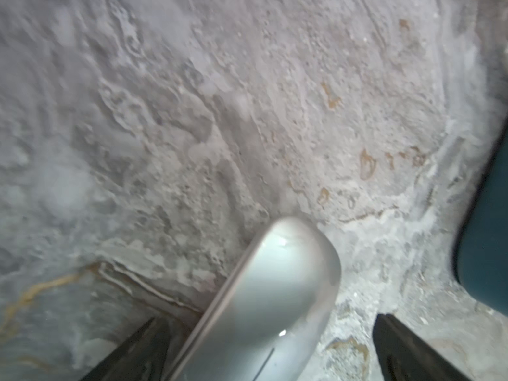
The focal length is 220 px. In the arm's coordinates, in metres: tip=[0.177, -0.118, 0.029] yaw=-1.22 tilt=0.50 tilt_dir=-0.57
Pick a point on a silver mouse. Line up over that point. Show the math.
Silver mouse: at (268, 297)
Where the gripper would land: (271, 319)
Offset right in the picture ≈ -0.001 m
Offset up in the picture ≈ 0.010 m
Picture right, in the arm's axes = (cos(yaw), sin(yaw)) = (cos(-1.22), sin(-1.22)) = (0.344, -0.939)
Picture up, in the arm's axes = (-sin(yaw), cos(yaw)) = (0.939, 0.344)
Move = offset right × picture right + offset up × picture up = -0.001 × (0.344, -0.939) + 0.010 × (0.939, 0.344) = (0.009, 0.004) m
Target = tip + move = (0.177, -0.118) + (0.009, 0.004) = (0.186, -0.114) m
Length of the move = √(0.009² + 0.004²) = 0.010 m
Lined up to begin with (within 0.02 m)? 0.010 < 0.02, so yes
